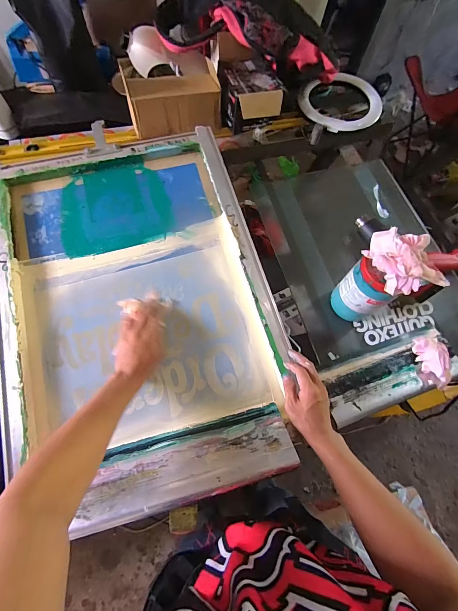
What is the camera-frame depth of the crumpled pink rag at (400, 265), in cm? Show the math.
Edges: (390, 228), (415, 291)
Actual size across the line of sight ≈ 11.3 cm
Size in the image = √((415 − 390)² + (291 − 228)²) = 68 px
Focal length ≈ 290 px
Depth = focal length × actual size ÷ size in the image = 290 × 11.3 ÷ 68 = 48.2 cm
